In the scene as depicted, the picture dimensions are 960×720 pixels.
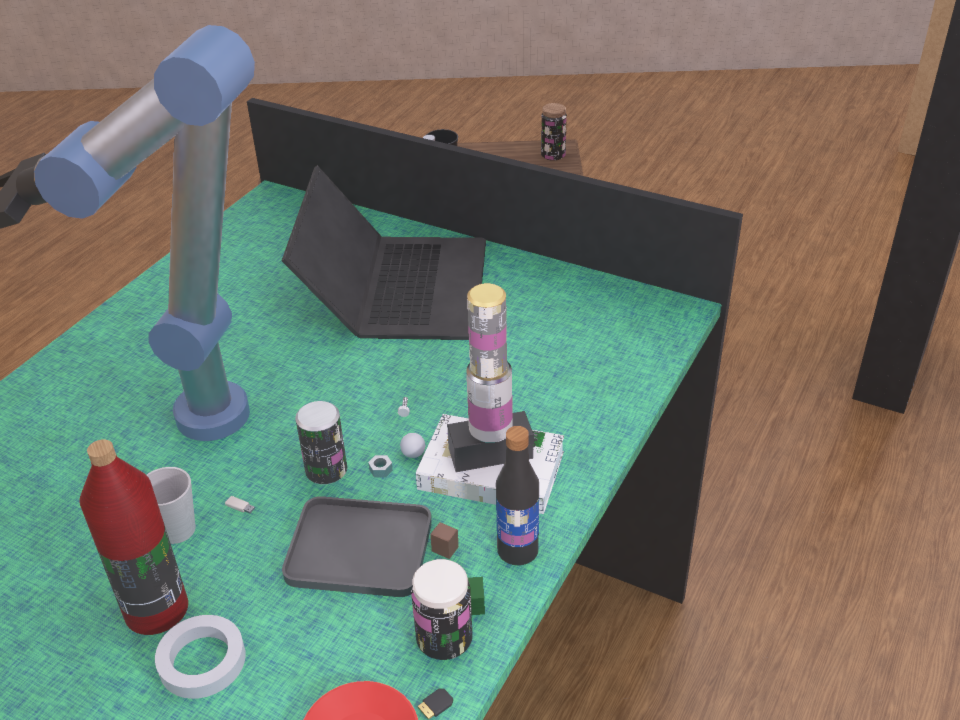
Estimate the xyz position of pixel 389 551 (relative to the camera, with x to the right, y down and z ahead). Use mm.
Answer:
(-131, 278, 1556)

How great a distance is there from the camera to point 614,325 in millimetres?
1957

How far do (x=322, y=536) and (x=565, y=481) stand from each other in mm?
379

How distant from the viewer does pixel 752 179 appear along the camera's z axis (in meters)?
4.068

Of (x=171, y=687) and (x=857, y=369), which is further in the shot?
(x=857, y=369)

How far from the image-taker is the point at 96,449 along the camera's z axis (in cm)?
129.2

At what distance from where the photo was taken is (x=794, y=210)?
12.769 ft

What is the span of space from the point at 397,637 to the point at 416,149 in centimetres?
105.0

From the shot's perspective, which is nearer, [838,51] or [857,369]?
[857,369]

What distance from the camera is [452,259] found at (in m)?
2.114

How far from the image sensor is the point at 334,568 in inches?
60.42

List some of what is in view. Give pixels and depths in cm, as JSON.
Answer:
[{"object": "can", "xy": [321, 442], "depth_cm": 160.5}]

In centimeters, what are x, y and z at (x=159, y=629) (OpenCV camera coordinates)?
(-43.5, 36.5, 145.5)

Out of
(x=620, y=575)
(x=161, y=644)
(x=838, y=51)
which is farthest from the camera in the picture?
(x=838, y=51)

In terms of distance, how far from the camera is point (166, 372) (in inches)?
74.31

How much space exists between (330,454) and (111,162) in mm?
526

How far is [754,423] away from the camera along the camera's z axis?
303.5 centimetres

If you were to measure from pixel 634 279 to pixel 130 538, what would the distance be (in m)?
1.097
